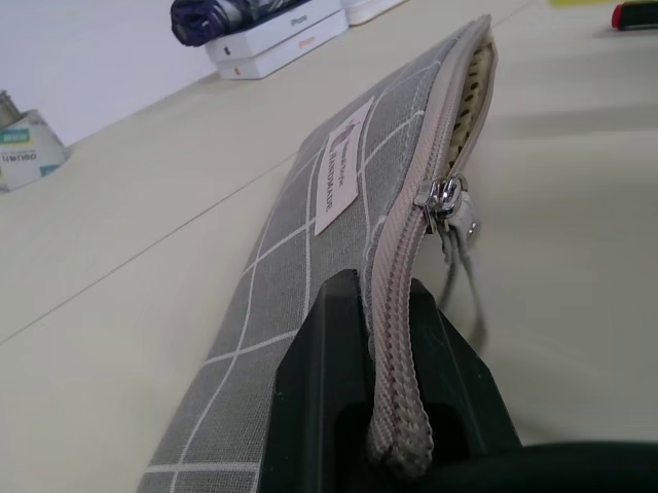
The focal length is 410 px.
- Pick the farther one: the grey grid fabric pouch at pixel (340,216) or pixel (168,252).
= pixel (168,252)
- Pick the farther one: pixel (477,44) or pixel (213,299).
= pixel (213,299)
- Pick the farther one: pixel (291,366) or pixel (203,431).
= pixel (203,431)
